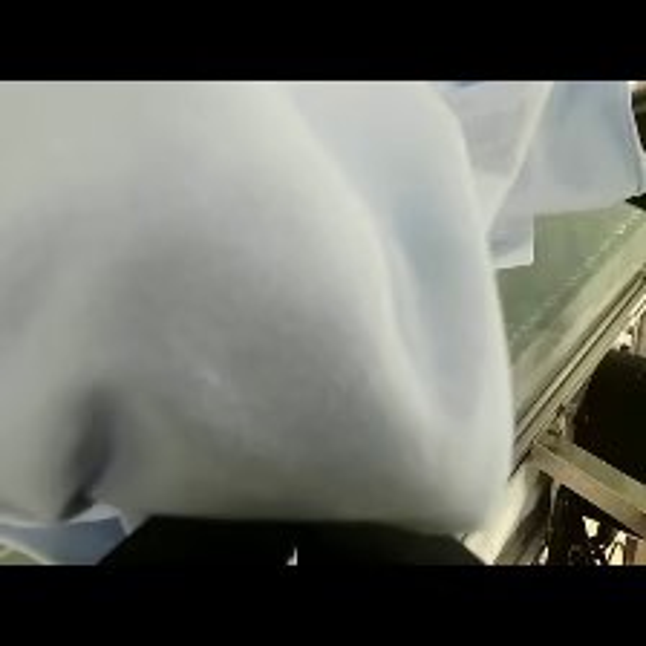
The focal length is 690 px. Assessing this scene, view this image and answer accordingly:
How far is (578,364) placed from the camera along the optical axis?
52.5 centimetres

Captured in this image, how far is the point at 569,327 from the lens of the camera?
0.493 m

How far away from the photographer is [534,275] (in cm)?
42.7

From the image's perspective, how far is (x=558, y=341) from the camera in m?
0.484

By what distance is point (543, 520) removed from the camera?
57.7cm

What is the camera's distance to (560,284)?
18.18 inches
